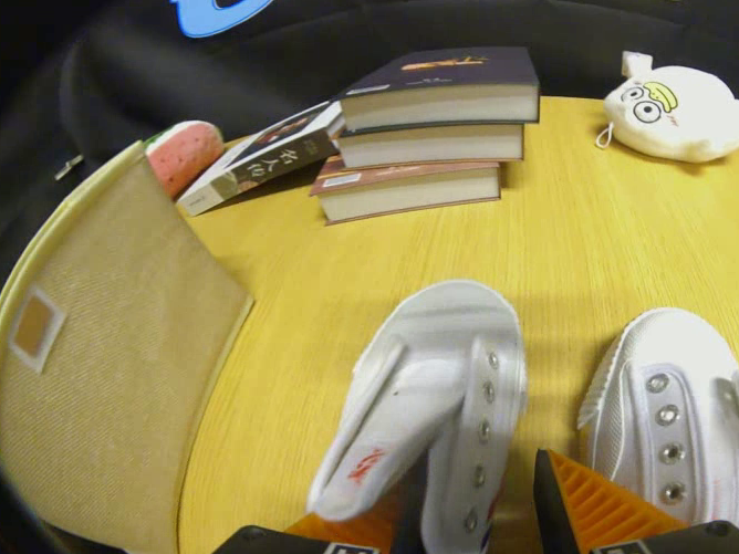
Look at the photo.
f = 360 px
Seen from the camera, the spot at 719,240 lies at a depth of 19 cm.
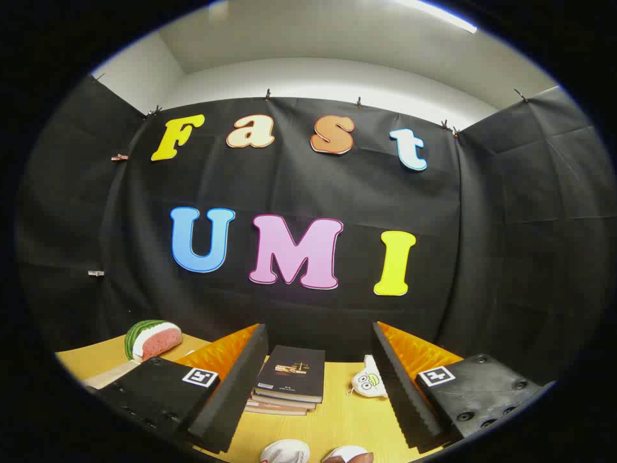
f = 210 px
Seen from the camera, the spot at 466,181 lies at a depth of 85 cm.
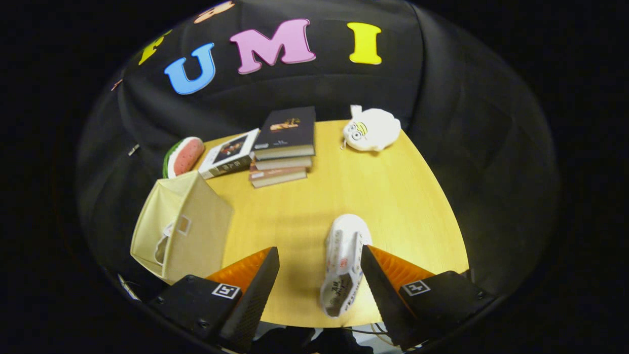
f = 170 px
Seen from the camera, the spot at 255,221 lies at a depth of 39 cm.
